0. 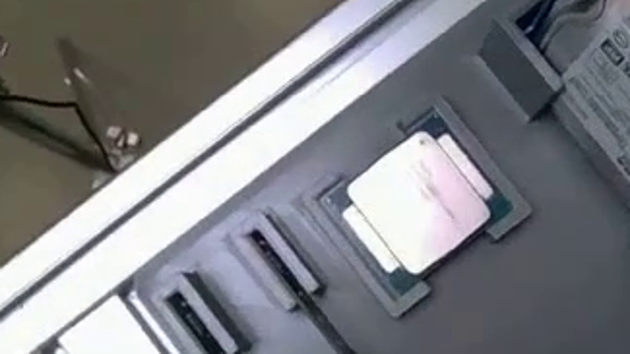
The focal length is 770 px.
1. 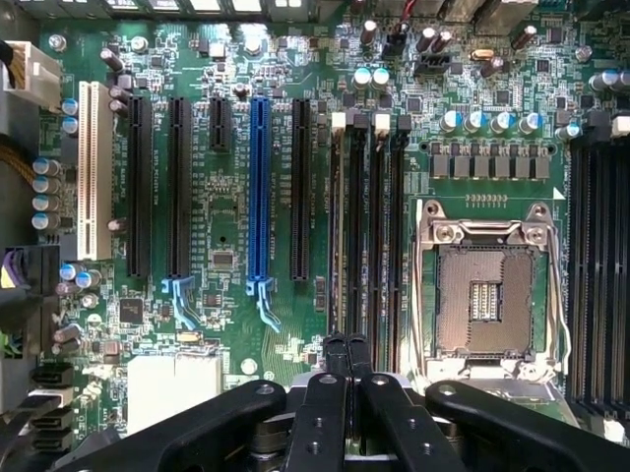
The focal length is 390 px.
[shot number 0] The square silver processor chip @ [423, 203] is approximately 5 centimetres in width.
